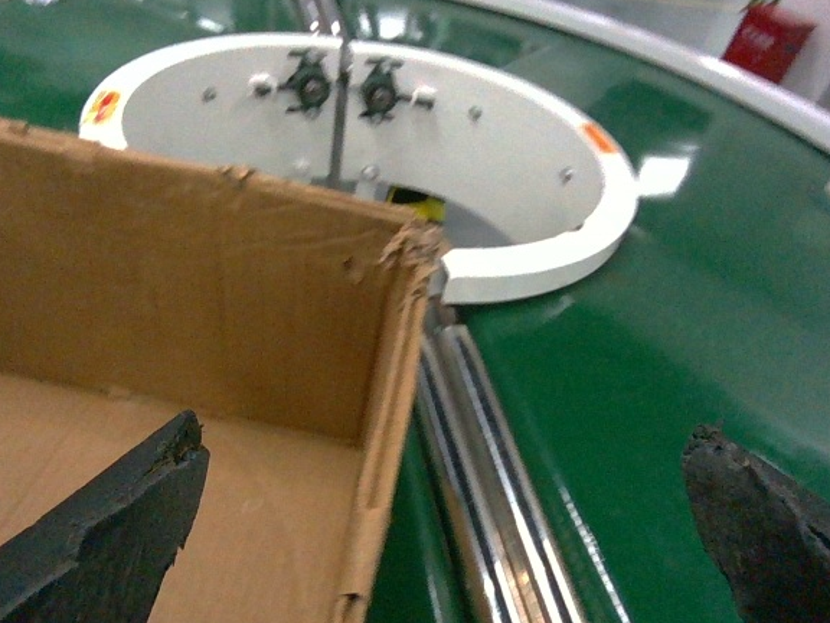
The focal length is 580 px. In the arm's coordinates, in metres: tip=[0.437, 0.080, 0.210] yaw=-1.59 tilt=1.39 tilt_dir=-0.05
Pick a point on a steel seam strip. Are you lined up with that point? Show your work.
Steel seam strip: pixel (496, 492)
Going straight down, the gripper lands: below the image
Offset right in the image ≈ 0.102 m
Offset up in the image ≈ 0.153 m
Image right, in the arm's axes = (cos(yaw), sin(yaw)) = (cos(-1.59), sin(-1.59)) = (-0.019, -1.000)
Image up, in the arm's axes = (-sin(yaw), cos(yaw)) = (1.000, -0.019)
Move = offset right × image right + offset up × image up = 0.102 × (-0.019, -1.000) + 0.153 × (1.000, -0.019) = (0.151, -0.105) m
New position = tip + move = (0.437, 0.080) + (0.151, -0.105) = (0.588, -0.025) m
Length of the move = √(0.151² + (-0.105)²) = 0.184 m
Lined up (within 0.02 m)? 0.184 ≥ 0.02, so no
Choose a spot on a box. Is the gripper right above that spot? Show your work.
Box: pixel (137, 276)
Going straight down, the gripper lands: below the image
Offset right in the image ≈ -0.131 m
Offset up in the image ≈ 0.180 m
Image right, in the arm's axes = (cos(yaw), sin(yaw)) = (cos(-1.59), sin(-1.59)) = (-0.019, -1.000)
Image up, in the arm's axes = (-sin(yaw), cos(yaw)) = (1.000, -0.019)
Move = offset right × image right + offset up × image up = -0.131 × (-0.019, -1.000) + 0.180 × (1.000, -0.019) = (0.182, 0.128) m
New position = tip + move = (0.437, 0.080) + (0.182, 0.128) = (0.619, 0.208) m
Length of the move = √(0.182² + 0.128²) = 0.223 m
Lined up (within 0.02 m)? 0.223 ≥ 0.02, so no
